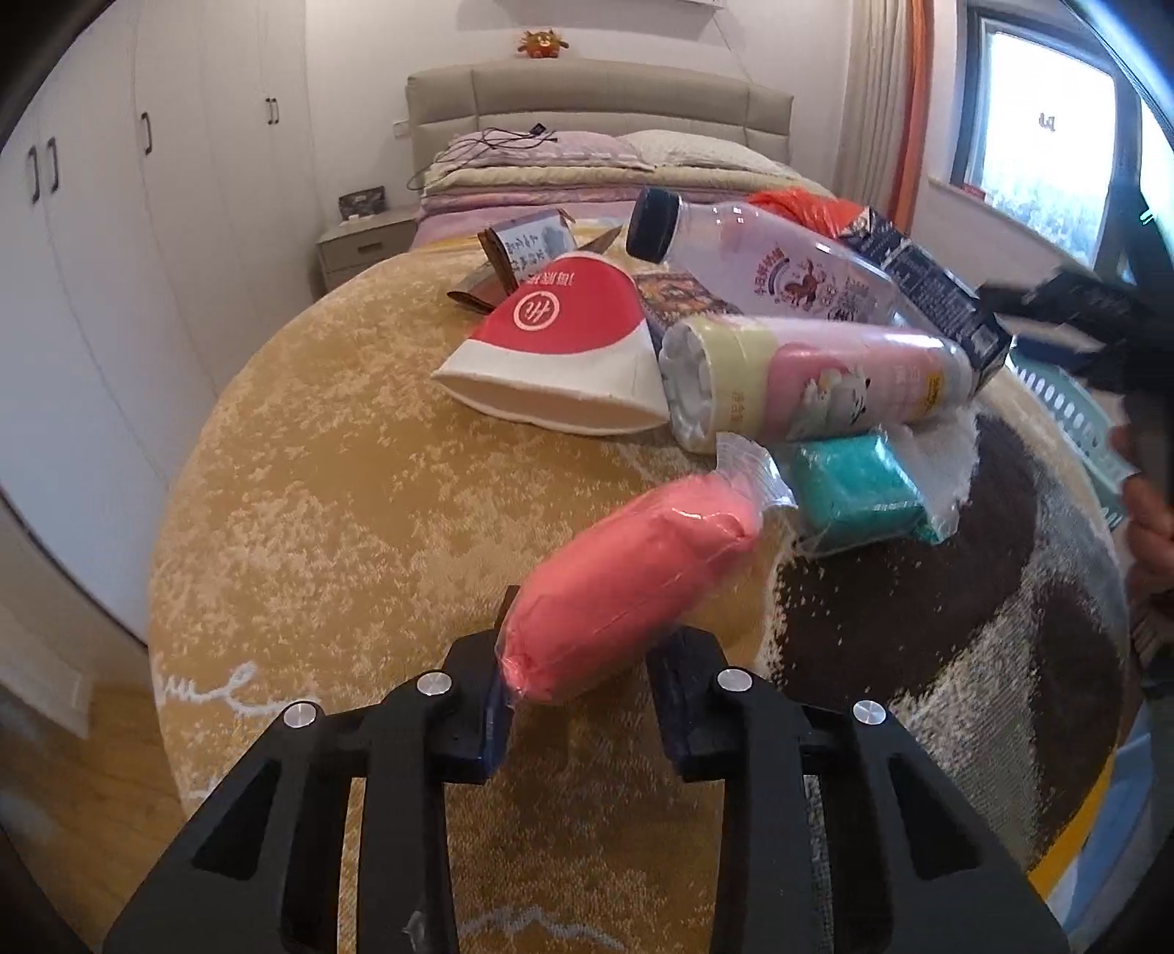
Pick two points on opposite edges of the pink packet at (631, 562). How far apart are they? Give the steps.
Actual span ≈ 2.3 cm
Opposite edges: (599, 522), (676, 619)
Apparent span = √((676 - 599)² + (619 - 522)²) = 124 px
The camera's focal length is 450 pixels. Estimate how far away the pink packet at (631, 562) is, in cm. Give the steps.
Distance = focal length · actual span / apparent span = 450 · 2.3 / 124 = 8.3 cm
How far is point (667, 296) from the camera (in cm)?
21.1
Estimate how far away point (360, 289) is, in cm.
27.9
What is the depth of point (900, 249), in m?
0.206
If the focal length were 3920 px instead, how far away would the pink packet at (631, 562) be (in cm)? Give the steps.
Distance = focal length · actual span / apparent span = 3920 · 2.3 / 124 = 72.7 cm
